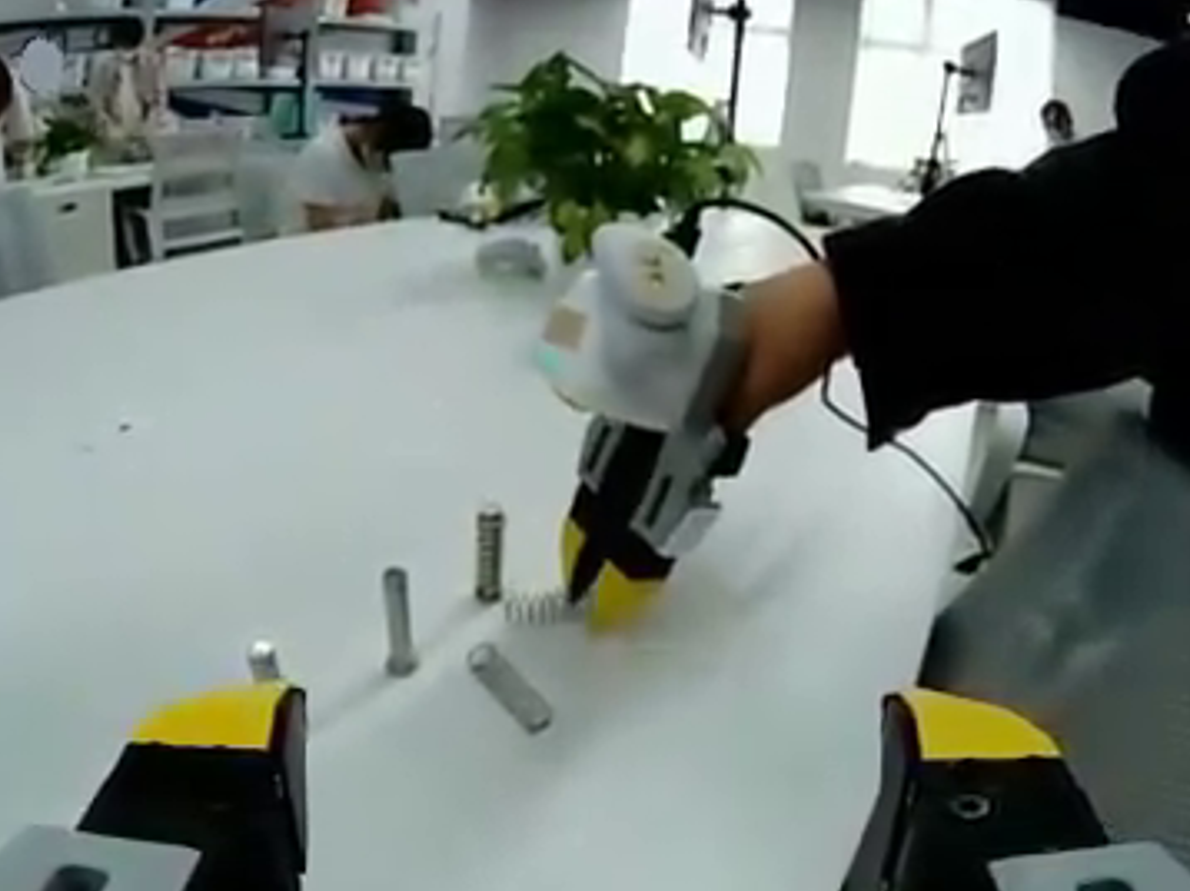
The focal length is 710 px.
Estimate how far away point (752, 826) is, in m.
0.24
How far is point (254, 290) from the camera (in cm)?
90.5
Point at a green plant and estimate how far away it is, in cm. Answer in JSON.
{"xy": [606, 147], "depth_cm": 86.5}
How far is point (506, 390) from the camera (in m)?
0.66
